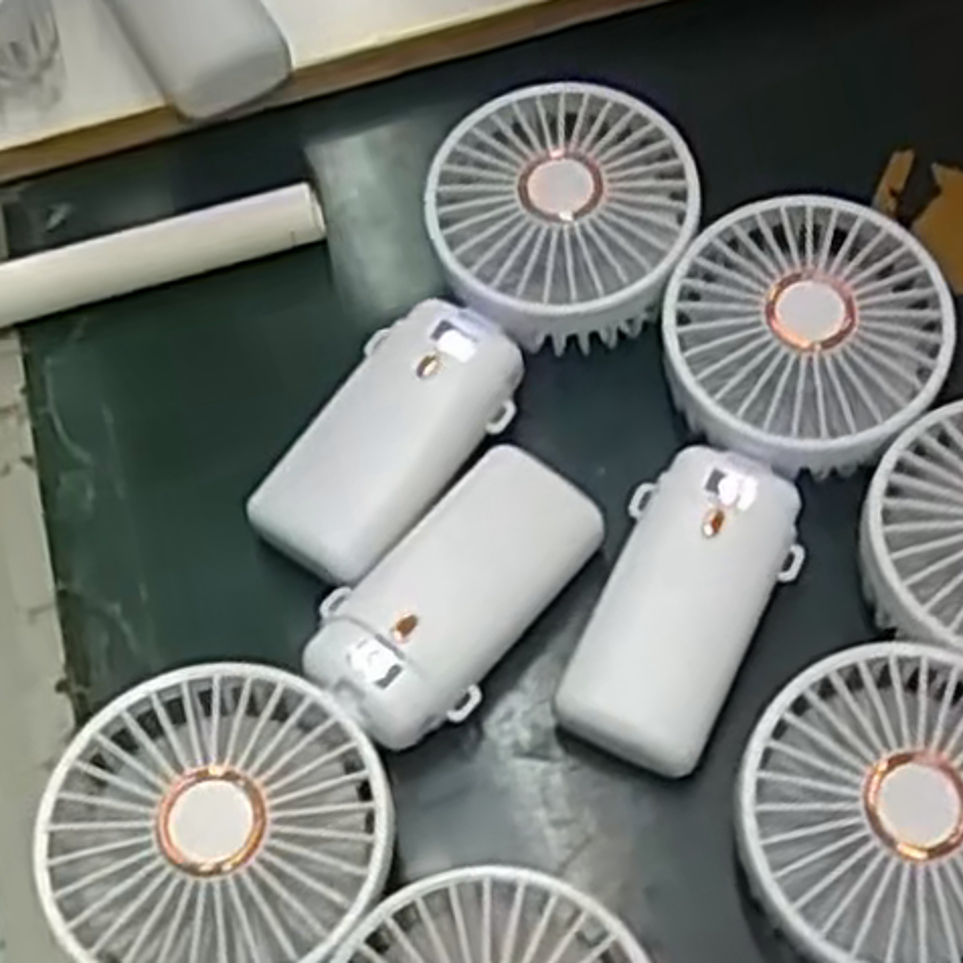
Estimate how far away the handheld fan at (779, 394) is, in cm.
42.9
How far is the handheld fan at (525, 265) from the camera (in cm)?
45.4
